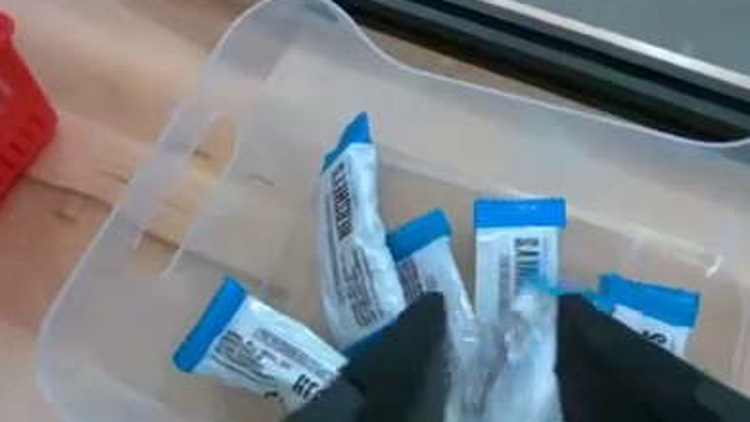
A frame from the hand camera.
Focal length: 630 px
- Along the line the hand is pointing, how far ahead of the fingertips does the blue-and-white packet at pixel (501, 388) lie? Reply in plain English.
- Looking down the gripper's axis, the fingertips are behind the blue-and-white packet at pixel (501, 388) by 6.9 cm.
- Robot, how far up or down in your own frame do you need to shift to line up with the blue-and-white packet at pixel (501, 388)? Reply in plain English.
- In the gripper frame, the vertical correction needed to align with the blue-and-white packet at pixel (501, 388) is 6.2 cm down.
